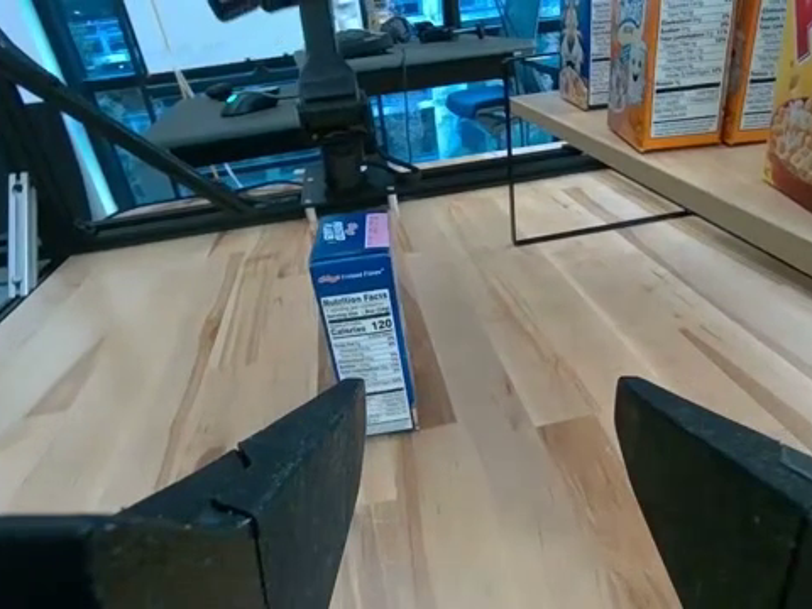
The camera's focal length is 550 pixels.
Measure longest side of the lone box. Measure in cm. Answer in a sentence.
I'd say 13.6 cm.
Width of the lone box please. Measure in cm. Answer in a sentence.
My estimate is 4.2 cm.
